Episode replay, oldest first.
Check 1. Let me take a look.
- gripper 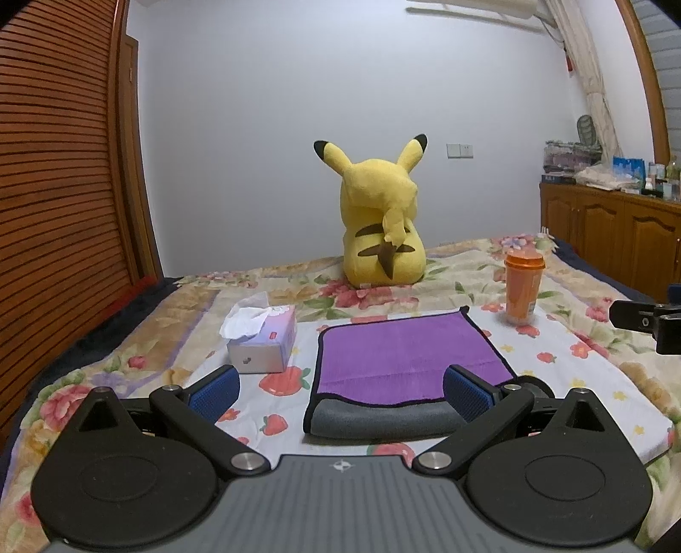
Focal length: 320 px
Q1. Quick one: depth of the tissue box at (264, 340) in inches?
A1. about 19 inches

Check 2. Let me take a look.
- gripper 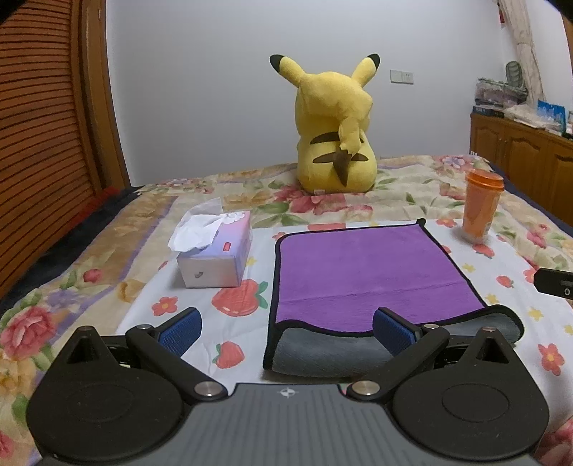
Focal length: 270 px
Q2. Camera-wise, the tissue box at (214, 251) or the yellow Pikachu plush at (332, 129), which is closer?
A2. the tissue box

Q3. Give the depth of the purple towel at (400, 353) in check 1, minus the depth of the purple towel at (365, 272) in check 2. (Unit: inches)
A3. 5 inches

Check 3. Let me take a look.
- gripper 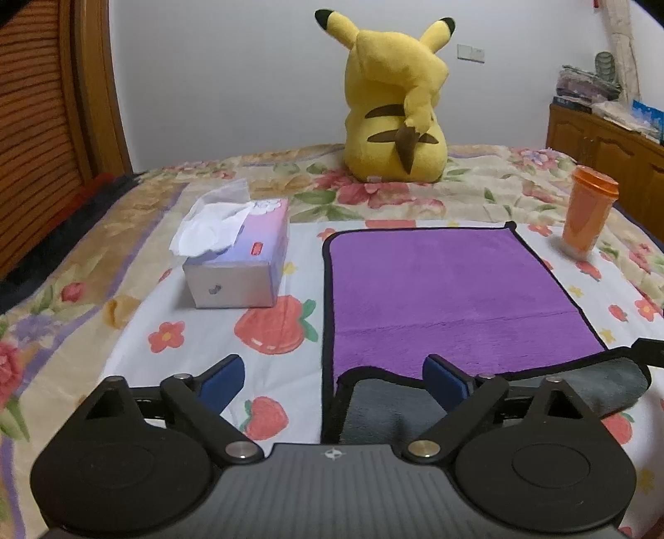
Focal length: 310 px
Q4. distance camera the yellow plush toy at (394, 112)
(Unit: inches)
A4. about 22 inches

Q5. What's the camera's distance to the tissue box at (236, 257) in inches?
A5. about 11 inches

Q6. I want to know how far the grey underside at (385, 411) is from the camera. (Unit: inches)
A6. about 7 inches

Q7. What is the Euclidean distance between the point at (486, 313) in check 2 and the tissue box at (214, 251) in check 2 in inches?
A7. about 15 inches

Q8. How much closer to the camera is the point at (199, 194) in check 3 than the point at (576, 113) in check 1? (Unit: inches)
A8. 36 inches

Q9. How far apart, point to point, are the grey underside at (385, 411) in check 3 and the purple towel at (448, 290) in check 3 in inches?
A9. about 7 inches

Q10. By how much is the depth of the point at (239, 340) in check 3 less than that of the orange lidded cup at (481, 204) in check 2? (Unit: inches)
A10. 5 inches

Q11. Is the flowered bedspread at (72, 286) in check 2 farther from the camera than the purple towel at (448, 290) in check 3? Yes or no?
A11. yes

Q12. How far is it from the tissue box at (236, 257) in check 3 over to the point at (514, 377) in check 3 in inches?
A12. about 11 inches

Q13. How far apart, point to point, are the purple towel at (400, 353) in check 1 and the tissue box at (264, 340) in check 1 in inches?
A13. about 9 inches

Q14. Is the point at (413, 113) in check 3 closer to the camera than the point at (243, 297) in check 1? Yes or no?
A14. yes

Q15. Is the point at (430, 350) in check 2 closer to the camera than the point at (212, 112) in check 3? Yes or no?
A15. yes

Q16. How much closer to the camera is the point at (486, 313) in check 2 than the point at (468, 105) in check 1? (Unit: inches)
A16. 53 inches

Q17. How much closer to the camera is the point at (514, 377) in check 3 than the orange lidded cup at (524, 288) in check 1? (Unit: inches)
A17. 12 inches

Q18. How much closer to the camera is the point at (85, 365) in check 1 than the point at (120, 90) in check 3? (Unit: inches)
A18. 28 inches

